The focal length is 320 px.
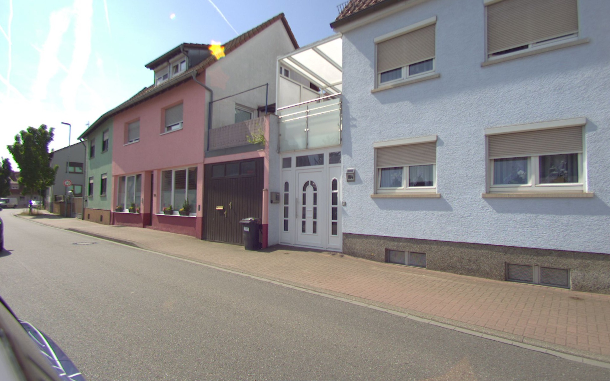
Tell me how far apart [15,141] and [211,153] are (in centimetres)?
3077

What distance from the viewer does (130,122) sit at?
1696 cm

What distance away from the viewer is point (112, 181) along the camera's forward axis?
1784 cm

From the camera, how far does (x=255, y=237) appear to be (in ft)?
30.7

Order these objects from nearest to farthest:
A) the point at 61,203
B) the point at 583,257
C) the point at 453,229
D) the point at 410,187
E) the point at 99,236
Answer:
the point at 583,257 → the point at 453,229 → the point at 410,187 → the point at 99,236 → the point at 61,203

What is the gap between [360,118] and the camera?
8113 millimetres

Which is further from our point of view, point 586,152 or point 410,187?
point 410,187

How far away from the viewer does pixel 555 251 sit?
555 centimetres

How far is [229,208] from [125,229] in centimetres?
661

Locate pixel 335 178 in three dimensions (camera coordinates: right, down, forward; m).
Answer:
(0.95, -0.29, 8.67)

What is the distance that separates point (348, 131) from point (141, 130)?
12.0m

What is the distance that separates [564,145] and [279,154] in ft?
22.3

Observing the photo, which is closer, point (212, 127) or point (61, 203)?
point (212, 127)

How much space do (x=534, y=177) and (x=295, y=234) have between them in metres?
5.94

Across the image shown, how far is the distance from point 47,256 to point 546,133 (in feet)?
37.1

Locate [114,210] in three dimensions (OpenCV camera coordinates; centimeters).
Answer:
(-1030, 114, 1756)

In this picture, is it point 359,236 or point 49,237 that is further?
point 49,237

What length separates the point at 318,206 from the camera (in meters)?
9.15

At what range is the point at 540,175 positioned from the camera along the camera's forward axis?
581 cm

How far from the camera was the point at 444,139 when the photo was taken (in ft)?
22.2

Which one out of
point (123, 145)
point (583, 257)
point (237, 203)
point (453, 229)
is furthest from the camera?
point (123, 145)

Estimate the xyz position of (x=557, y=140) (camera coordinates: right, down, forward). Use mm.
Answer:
(4561, -839, 5632)

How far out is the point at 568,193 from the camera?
5389 mm
